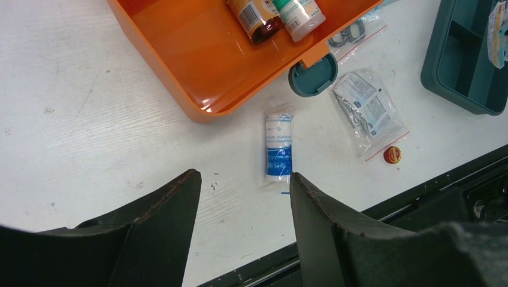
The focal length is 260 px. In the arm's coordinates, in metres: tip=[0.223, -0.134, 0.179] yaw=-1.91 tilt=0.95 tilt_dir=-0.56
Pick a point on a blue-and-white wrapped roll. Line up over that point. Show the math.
Blue-and-white wrapped roll: at (279, 146)
Spot straight below the gripper: (207, 164)
Error right in the image ~ 0.082 m
Error up in the image ~ 0.021 m
Image right, in the arm's axes = (cos(yaw), sin(yaw)) = (cos(-1.91), sin(-1.91)) = (-0.333, -0.943)
Image up, in the arm's axes = (-sin(yaw), cos(yaw)) = (0.943, -0.333)
Move = error right * image right + error up * image up = 0.082 * (-0.333, -0.943) + 0.021 * (0.943, -0.333) = (-0.008, -0.084) m
Goal = tip + move = (0.223, -0.134) + (-0.008, -0.084) = (0.215, -0.218) m
Length of the move = sqrt((-0.008)**2 + (-0.084)**2) = 0.084 m
Lined up already (within 0.02 m)? 0.084 >= 0.02, so no
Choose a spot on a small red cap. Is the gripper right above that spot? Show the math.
Small red cap: at (391, 155)
Spot straight below the gripper: (207, 164)
Error right in the image ~ 0.268 m
Error up in the image ~ 0.012 m
Image right, in the arm's axes = (cos(yaw), sin(yaw)) = (cos(-1.91), sin(-1.91)) = (-0.333, -0.943)
Image up, in the arm's axes = (-sin(yaw), cos(yaw)) = (0.943, -0.333)
Move = error right * image right + error up * image up = 0.268 * (-0.333, -0.943) + 0.012 * (0.943, -0.333) = (-0.078, -0.257) m
Goal = tip + move = (0.223, -0.134) + (-0.078, -0.257) = (0.145, -0.391) m
Length of the move = sqrt((-0.078)**2 + (-0.257)**2) = 0.269 m
Lined up (within 0.02 m)? 0.269 >= 0.02, so no
